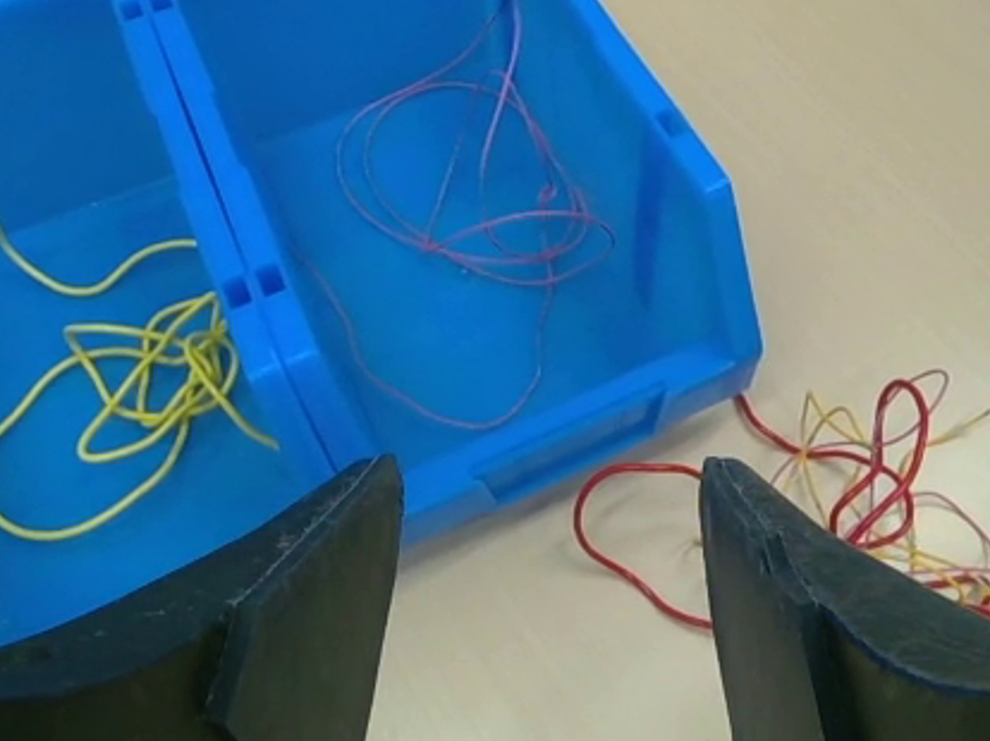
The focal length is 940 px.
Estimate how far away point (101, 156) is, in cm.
40.7
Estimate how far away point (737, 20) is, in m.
0.49
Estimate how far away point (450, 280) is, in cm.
41.2
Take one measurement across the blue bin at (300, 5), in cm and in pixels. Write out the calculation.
True span ≈ 14.8 cm
Opposite edges: (243, 253), (666, 95)
Span in the image = √((666 − 243)² + (253 − 95)²) = 452 px
